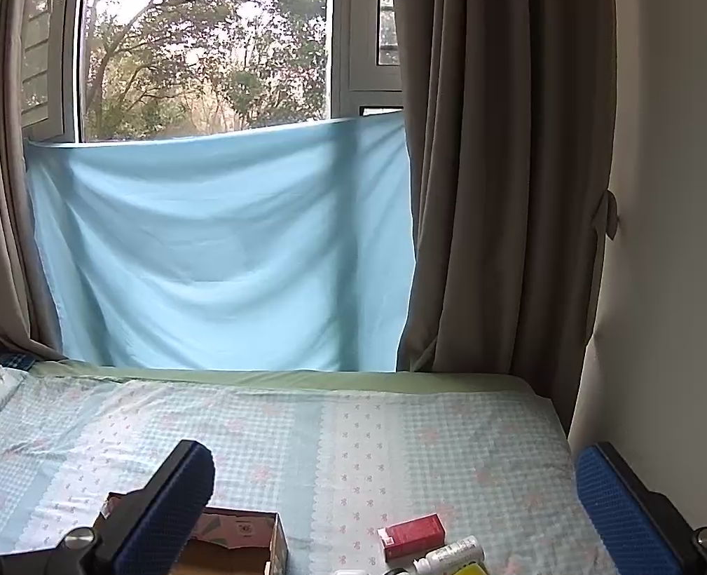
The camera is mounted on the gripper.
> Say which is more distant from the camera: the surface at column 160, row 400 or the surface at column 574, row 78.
surface at column 160, row 400
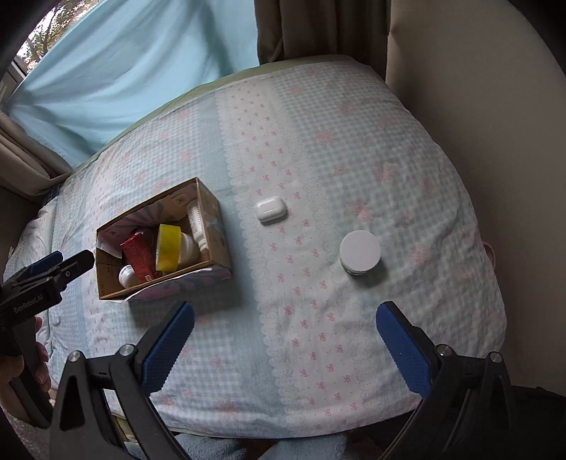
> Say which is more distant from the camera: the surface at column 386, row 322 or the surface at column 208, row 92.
surface at column 208, row 92
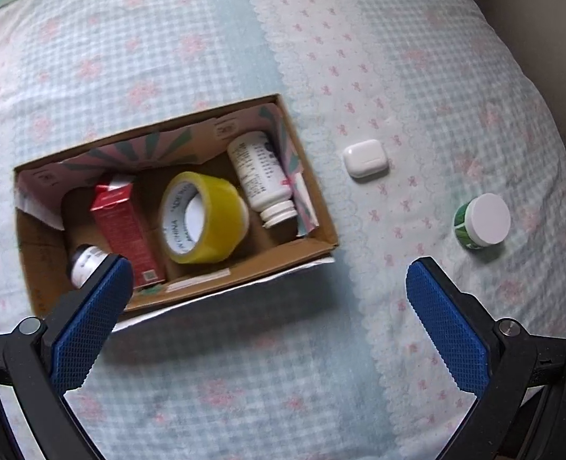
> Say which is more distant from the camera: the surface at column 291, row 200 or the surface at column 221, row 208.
surface at column 291, row 200
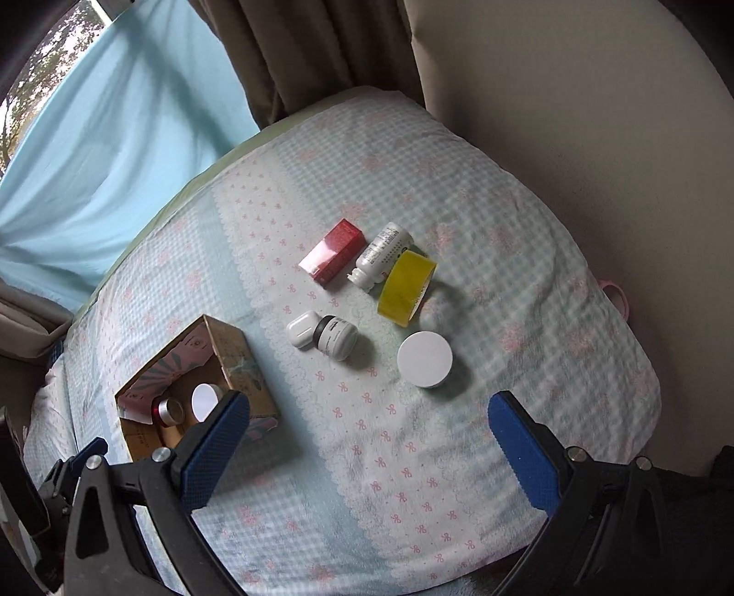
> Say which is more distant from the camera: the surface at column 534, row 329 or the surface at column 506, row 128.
surface at column 506, row 128
